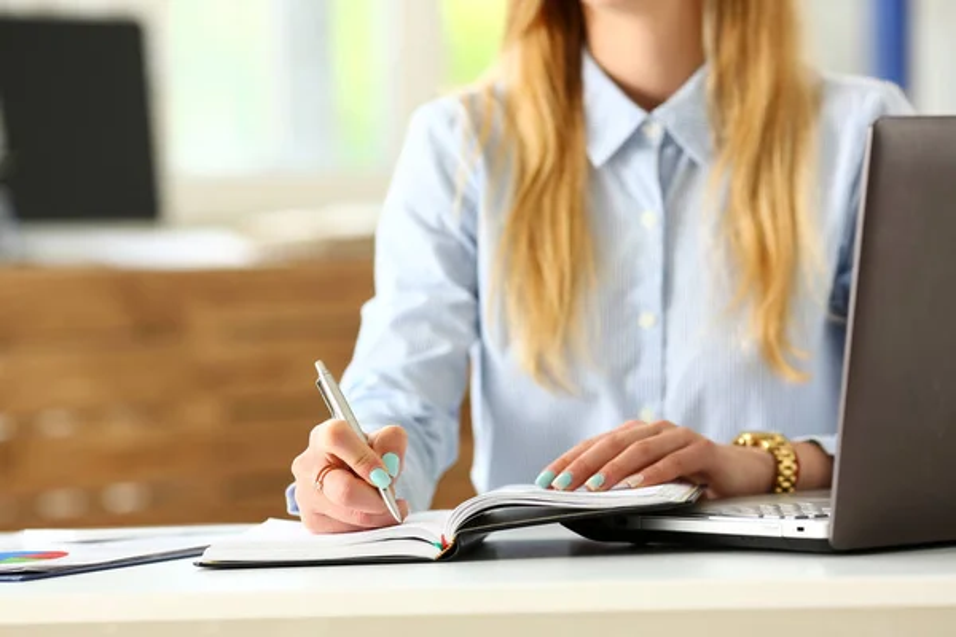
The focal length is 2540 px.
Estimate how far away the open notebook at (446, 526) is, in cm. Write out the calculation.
Endpoints: (198, 561), (700, 494)
Physical size: about 35.3 cm
Size in the image = sqrt((700 - 198)^2 + (561 - 494)^2) = 506 px
Distance from the camera = focal length * physical size / size in the image = 2540 * 35.3 / 506 = 177.2 cm
